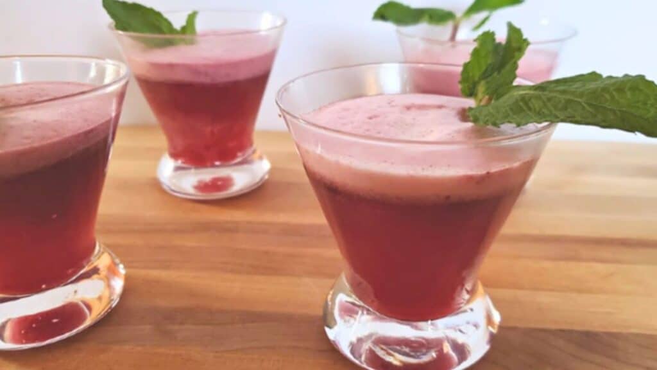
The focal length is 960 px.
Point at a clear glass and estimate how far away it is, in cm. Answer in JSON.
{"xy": [208, 97], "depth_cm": 53.0}
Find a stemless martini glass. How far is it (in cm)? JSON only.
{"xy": [405, 211], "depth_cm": 36.7}
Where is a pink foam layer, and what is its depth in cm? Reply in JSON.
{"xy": [412, 159], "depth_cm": 35.5}
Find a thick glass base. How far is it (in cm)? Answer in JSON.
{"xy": [213, 177], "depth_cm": 55.3}
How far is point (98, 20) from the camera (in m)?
0.61
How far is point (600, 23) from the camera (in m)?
0.59
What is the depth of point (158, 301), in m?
0.43
